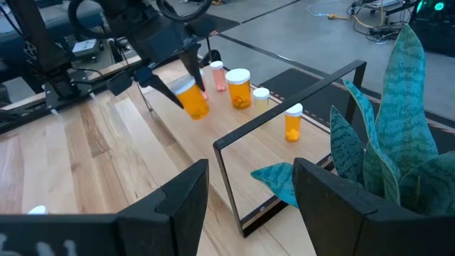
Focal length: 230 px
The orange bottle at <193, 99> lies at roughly 14.9 inches from the camera.
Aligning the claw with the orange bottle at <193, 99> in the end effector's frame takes 2.8 inches to the left and 1.3 inches down.
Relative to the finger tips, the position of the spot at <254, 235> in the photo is lower.
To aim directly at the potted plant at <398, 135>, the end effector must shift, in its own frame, down.
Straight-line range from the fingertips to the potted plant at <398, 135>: 6.5 inches.
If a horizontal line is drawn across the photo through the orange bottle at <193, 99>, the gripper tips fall below it.
